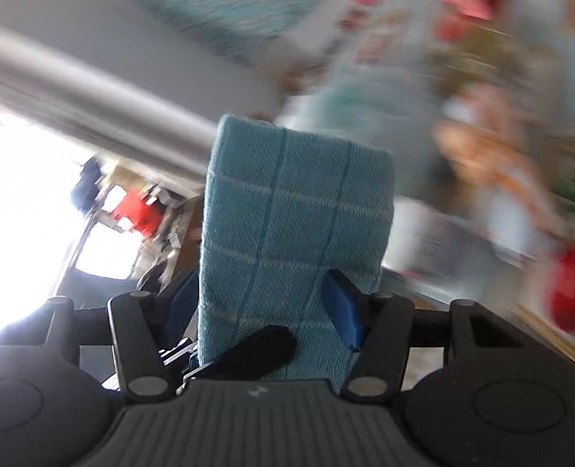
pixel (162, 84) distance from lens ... 167.4 centimetres
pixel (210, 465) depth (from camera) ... 4.4 centimetres
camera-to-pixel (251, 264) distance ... 12.3 centimetres
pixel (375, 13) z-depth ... 55.0 centimetres
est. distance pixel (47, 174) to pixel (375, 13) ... 293.5 centimetres
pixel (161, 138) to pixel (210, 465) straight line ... 192.3 centimetres
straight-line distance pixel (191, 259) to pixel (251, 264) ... 61.3 centimetres
